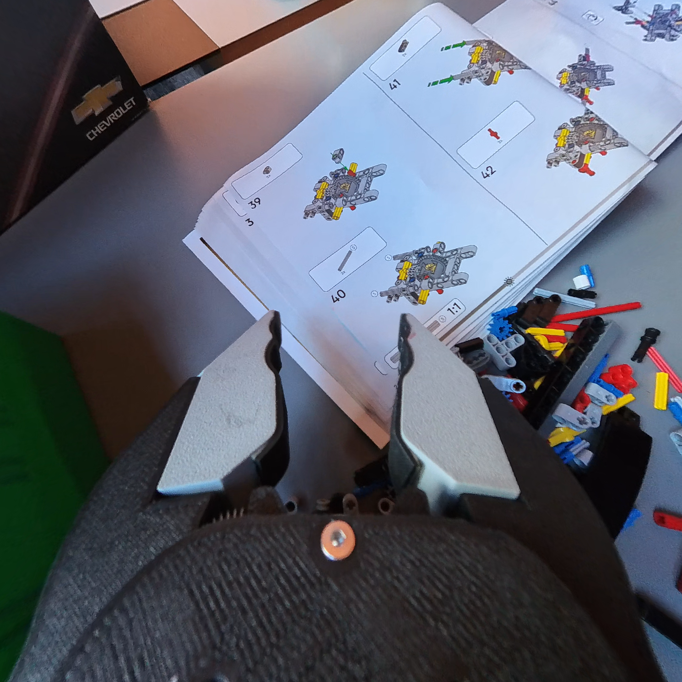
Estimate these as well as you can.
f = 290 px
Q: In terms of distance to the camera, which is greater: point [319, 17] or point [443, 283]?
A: point [319, 17]
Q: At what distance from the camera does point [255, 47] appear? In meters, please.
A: 0.253
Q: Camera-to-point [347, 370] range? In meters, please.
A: 0.176
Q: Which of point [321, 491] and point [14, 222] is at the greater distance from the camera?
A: point [14, 222]
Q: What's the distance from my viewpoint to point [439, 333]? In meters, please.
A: 0.183
